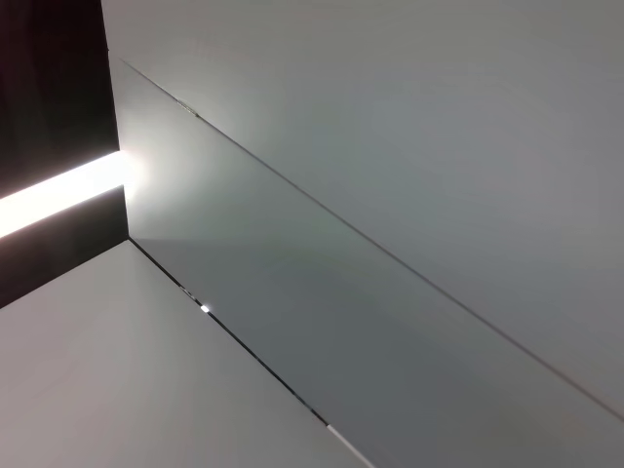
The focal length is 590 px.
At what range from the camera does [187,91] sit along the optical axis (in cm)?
83.5

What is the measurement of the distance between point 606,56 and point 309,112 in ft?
1.069

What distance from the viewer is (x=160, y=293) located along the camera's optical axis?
110.9cm

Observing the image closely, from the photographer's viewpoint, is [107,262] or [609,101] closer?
[609,101]

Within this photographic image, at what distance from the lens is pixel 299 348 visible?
905 millimetres

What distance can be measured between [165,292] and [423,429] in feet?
1.850

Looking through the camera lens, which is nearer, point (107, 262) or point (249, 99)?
point (249, 99)

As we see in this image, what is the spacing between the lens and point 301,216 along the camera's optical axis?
768 mm

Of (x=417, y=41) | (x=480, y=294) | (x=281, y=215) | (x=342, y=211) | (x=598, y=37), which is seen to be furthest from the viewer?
(x=281, y=215)

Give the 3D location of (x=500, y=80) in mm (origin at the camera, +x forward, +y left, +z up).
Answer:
(501, -153, 131)

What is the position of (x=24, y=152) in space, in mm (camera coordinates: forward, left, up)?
(2127, 1048, 296)

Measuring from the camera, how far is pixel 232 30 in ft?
2.338

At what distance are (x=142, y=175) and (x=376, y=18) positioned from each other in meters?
0.615

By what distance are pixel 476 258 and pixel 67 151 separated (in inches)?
80.41

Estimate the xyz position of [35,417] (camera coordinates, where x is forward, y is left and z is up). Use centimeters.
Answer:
(91.9, 43.6, -28.1)

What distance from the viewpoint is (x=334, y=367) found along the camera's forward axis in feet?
2.817

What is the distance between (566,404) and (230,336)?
0.611 metres

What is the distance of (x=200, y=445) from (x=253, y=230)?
34.0cm

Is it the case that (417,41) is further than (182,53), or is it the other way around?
(182,53)

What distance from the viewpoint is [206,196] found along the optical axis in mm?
917

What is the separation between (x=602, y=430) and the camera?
1.882ft

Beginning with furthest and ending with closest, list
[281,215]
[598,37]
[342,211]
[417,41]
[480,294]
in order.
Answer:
1. [281,215]
2. [342,211]
3. [480,294]
4. [417,41]
5. [598,37]

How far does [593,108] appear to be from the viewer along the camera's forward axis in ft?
1.510
